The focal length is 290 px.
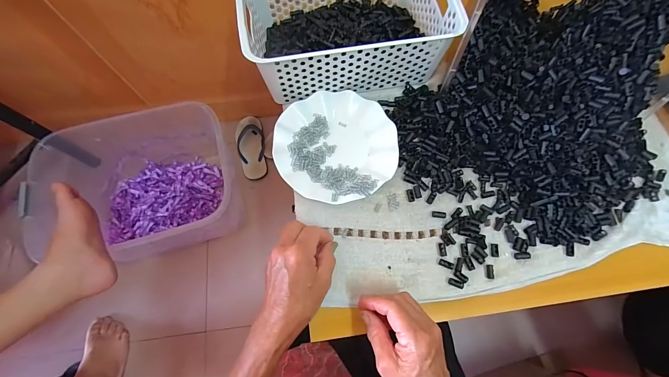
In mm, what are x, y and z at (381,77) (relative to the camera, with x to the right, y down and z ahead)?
(74, -176, 455)

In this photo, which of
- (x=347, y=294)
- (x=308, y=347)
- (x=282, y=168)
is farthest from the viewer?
(x=308, y=347)

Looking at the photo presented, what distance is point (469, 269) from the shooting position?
387mm

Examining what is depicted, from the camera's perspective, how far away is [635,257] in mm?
541

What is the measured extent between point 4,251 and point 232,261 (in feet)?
2.182

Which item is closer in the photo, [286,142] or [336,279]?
[336,279]

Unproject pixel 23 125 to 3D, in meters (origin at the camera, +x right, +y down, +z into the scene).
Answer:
(-0.782, -0.157, 0.723)

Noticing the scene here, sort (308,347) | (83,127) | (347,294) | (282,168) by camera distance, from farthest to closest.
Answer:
(83,127) > (308,347) > (282,168) > (347,294)

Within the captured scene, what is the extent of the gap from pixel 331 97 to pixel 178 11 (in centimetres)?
44.3

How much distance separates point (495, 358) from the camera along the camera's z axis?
808mm

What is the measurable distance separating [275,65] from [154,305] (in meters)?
0.820

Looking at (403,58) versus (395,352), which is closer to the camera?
(395,352)

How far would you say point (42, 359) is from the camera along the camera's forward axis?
0.732 meters

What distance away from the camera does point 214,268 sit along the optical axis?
864 mm

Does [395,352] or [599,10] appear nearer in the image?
[395,352]

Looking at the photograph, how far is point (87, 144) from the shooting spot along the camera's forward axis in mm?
864

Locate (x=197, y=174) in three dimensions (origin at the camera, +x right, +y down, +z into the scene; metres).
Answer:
(-0.441, -0.044, 0.926)

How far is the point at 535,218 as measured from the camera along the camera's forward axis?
0.410 metres

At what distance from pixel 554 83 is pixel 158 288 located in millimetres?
1048

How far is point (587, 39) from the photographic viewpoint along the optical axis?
40.7 cm

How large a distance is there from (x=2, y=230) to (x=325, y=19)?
1.100 meters

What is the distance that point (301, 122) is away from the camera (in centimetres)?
45.4

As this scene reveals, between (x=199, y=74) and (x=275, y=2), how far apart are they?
440mm
